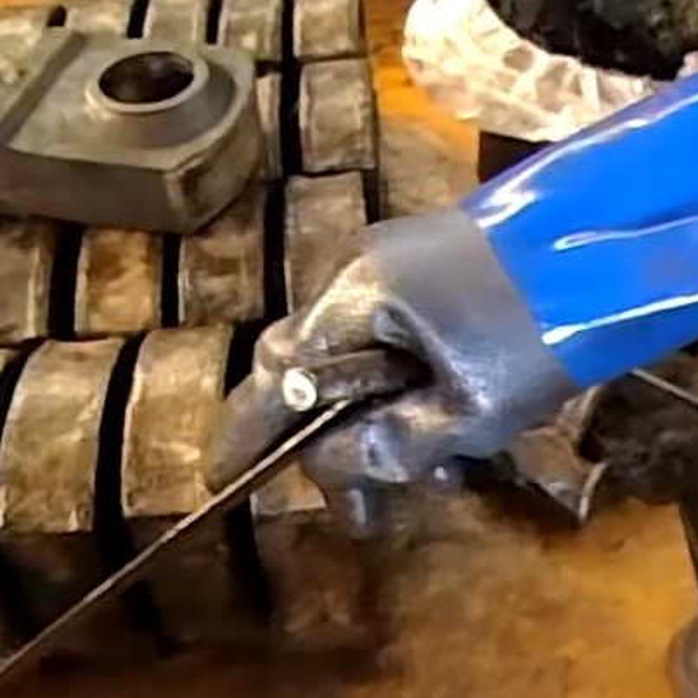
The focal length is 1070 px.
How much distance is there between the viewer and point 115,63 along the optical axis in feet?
2.76

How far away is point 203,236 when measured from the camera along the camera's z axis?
2.592ft

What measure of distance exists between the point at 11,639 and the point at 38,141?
0.35 metres

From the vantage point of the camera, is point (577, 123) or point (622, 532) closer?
point (622, 532)

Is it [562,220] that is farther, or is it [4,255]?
[4,255]

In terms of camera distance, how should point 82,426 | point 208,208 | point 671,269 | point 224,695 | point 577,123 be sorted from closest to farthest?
1. point 671,269
2. point 82,426
3. point 224,695
4. point 208,208
5. point 577,123

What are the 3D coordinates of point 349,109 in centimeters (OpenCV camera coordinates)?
(0.0, -20.5, 91.5)

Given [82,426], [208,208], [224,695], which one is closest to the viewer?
[82,426]

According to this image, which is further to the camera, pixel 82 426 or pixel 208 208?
pixel 208 208

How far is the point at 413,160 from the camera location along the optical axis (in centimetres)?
120.2

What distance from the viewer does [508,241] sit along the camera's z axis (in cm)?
32.4

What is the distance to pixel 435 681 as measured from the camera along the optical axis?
0.73 metres

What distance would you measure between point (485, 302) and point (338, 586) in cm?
39.6

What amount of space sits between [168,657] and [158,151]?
1.159 feet

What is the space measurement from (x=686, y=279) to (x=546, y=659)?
489 mm

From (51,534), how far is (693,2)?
87.4 centimetres

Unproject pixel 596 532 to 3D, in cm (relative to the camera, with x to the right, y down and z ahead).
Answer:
(18.7, 13.9, 81.1)

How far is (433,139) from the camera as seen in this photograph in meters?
1.23

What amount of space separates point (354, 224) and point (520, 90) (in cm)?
25.7

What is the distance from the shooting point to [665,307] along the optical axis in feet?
1.00

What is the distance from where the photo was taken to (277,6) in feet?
3.47

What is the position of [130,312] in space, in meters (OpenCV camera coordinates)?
(-0.155, -0.026, 0.760)

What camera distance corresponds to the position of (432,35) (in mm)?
1015
